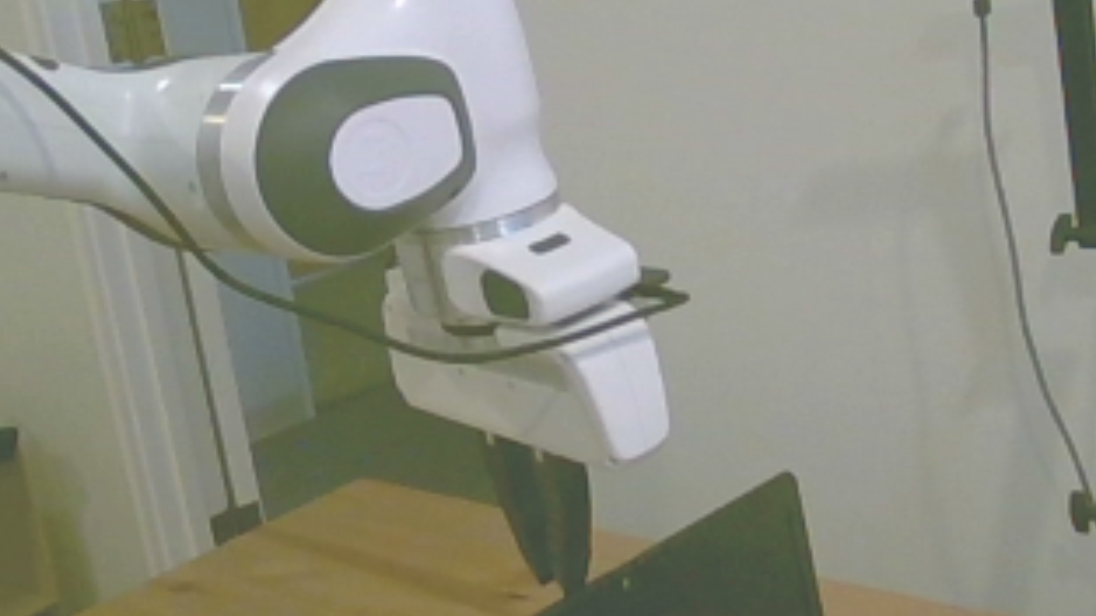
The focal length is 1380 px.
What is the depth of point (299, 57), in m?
0.59
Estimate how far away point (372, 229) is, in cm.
59.6
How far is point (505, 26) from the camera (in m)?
0.65
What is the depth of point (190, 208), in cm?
62.6
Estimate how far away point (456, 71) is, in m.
0.63
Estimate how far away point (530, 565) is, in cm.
77.1
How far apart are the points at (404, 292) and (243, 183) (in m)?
0.18
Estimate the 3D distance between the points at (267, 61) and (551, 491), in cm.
26.6
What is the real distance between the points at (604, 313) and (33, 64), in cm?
28.0
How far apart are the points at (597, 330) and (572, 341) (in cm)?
1.4
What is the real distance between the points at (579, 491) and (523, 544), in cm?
6.0
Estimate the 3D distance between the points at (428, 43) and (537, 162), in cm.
8.5
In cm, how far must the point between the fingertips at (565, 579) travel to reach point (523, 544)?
3.1
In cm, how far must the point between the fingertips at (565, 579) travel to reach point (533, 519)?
3.8
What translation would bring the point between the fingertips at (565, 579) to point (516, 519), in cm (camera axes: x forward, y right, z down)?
-0.5, -2.7, -3.4
